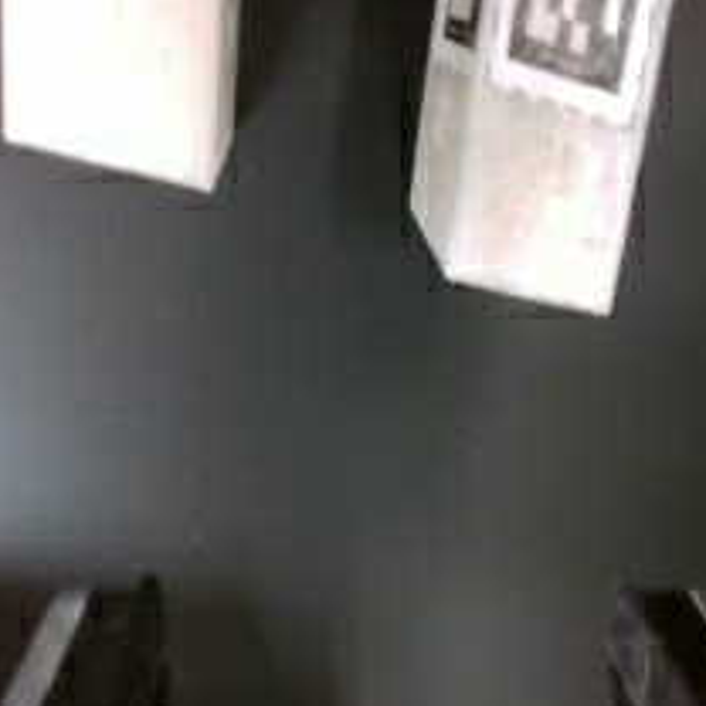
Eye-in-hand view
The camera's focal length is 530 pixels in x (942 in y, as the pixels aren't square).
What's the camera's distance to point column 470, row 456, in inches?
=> Around 5.2in
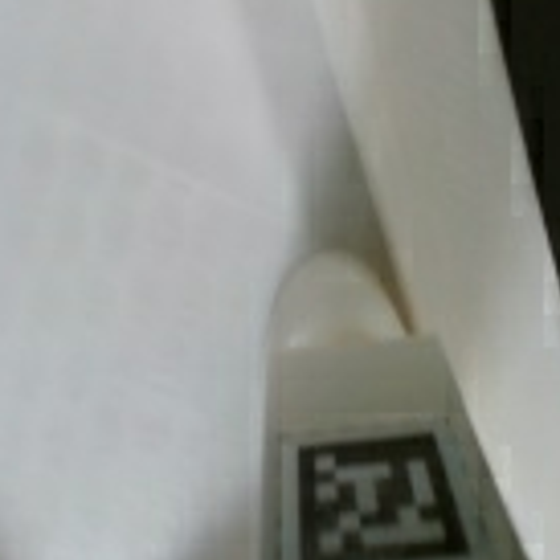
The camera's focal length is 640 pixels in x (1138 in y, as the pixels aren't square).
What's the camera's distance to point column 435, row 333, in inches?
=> Around 4.8in
